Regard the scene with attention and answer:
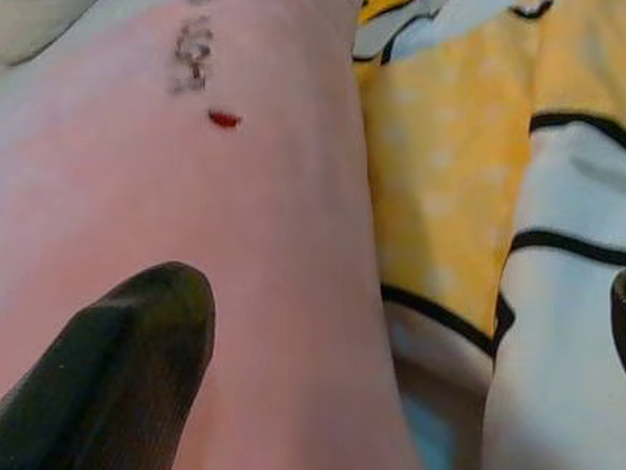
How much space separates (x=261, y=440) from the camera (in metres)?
0.124

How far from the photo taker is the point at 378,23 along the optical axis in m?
0.383

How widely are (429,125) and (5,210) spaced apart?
6.08 inches

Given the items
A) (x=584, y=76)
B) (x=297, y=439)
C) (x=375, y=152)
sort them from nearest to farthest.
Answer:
(x=297, y=439), (x=584, y=76), (x=375, y=152)

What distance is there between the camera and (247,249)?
0.165 metres

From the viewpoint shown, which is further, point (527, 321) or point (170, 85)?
point (170, 85)

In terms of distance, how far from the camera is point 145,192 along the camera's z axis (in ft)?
0.600

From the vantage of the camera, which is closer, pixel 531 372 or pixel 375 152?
pixel 531 372

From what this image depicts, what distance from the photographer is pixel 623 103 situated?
6.64 inches

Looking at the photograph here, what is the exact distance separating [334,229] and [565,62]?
0.090 meters

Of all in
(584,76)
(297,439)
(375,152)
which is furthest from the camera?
(375,152)

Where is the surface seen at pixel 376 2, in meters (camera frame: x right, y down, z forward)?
(0.042, -0.152, 0.400)

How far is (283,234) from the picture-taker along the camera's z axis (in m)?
0.174

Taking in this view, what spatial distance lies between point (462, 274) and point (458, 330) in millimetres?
19

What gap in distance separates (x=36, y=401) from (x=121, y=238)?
0.112 m

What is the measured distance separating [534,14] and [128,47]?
0.162m

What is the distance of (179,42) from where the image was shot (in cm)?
23.0

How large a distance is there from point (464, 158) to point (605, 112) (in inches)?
2.18

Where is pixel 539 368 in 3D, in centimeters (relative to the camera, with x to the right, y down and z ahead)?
(5.6, 3.3, 14.9)

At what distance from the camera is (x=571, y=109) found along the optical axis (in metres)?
0.178

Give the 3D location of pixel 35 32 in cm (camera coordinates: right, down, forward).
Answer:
(-42.8, -31.3, 98.9)

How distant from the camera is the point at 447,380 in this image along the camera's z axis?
18.5 centimetres
